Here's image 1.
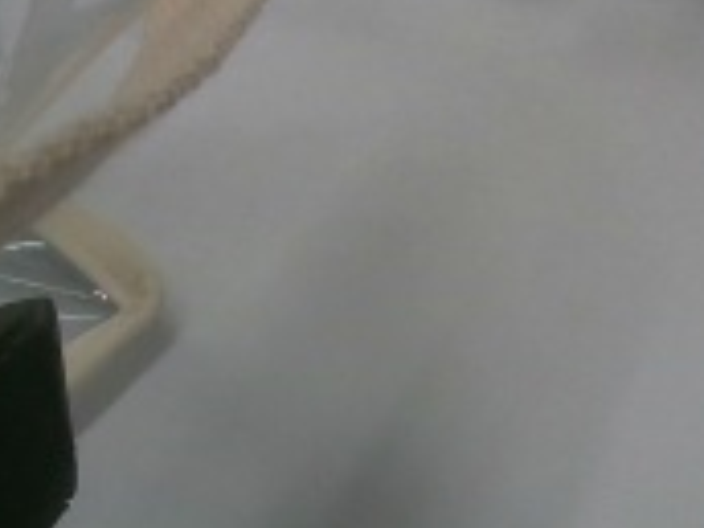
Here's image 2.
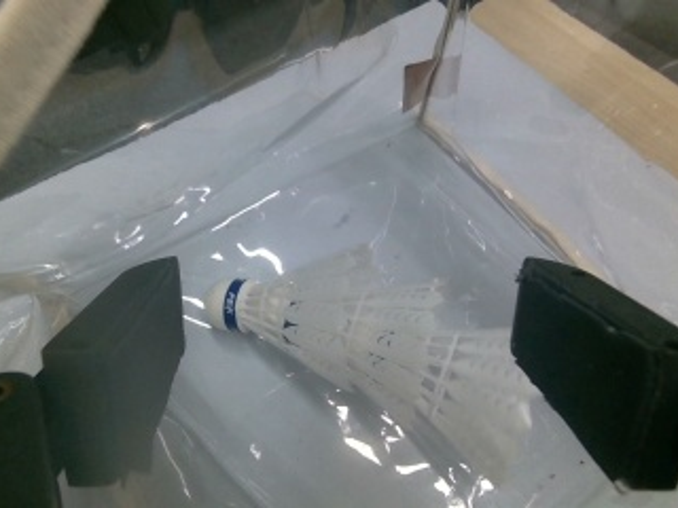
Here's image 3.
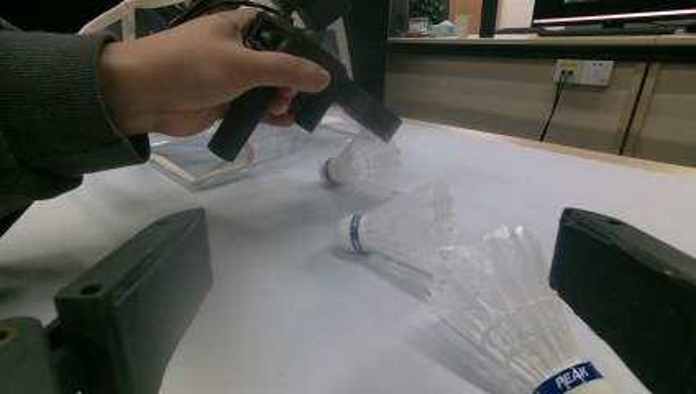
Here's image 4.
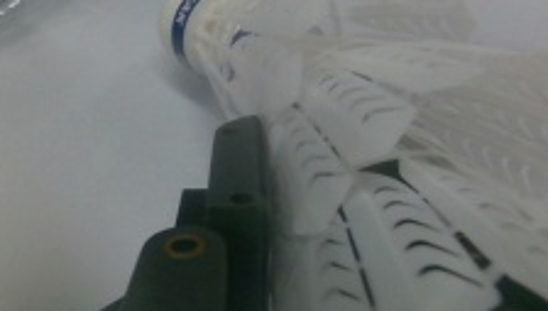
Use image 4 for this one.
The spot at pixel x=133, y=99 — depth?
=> 15.4 cm
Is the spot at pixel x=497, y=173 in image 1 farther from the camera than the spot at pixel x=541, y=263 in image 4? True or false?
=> true
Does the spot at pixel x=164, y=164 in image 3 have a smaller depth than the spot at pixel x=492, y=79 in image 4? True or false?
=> false
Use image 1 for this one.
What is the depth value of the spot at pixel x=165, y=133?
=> 22.1 cm
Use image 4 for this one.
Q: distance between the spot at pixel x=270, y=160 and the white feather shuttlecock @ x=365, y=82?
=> 2.3 cm
